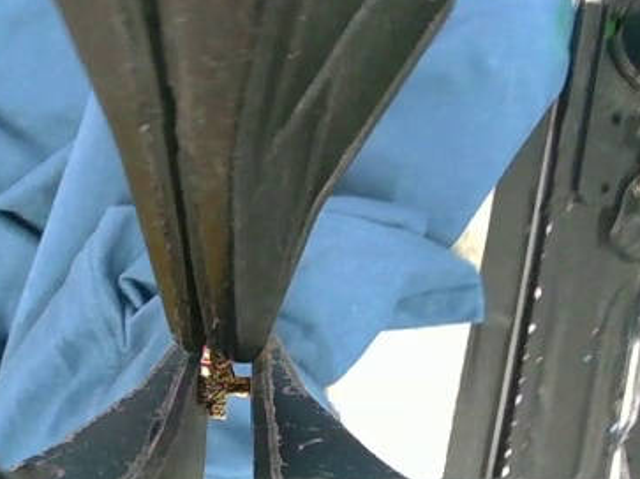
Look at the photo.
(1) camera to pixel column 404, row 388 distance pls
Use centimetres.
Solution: 39.2 centimetres
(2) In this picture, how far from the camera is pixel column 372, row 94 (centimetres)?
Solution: 12.5 centimetres
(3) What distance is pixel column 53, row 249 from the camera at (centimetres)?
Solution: 29.5 centimetres
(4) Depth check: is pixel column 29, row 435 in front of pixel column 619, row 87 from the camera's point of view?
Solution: yep
